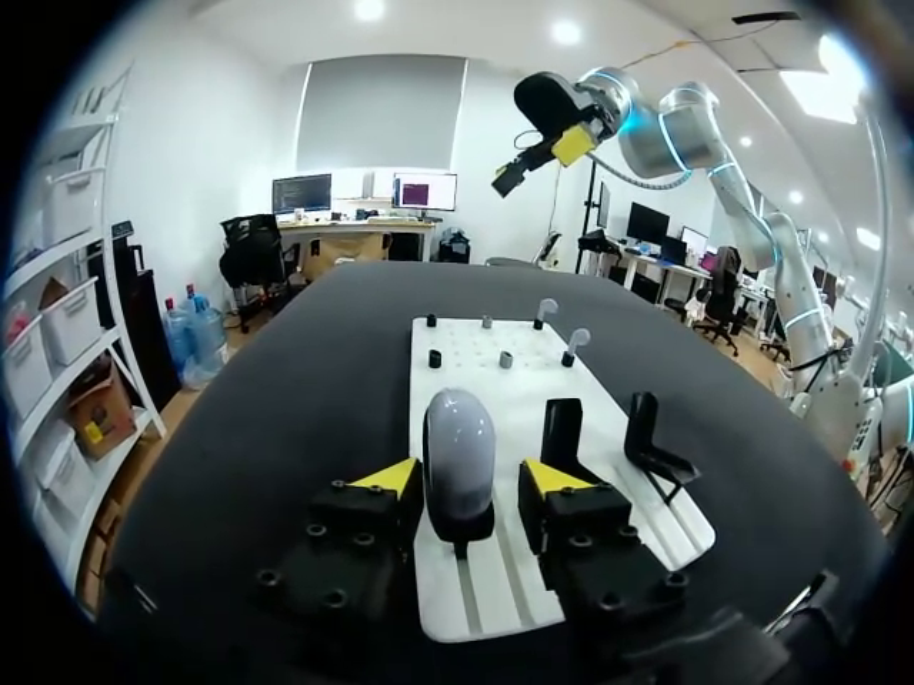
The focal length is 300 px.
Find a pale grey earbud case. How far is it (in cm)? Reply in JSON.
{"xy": [459, 458], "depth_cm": 9.7}
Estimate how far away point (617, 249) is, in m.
2.090
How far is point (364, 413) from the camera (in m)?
0.196
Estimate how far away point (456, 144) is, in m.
2.356
